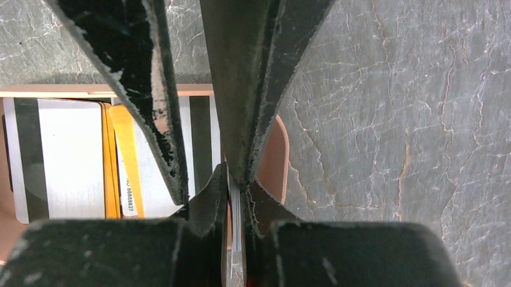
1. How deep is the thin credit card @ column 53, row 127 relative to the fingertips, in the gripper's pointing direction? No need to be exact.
1 inch.
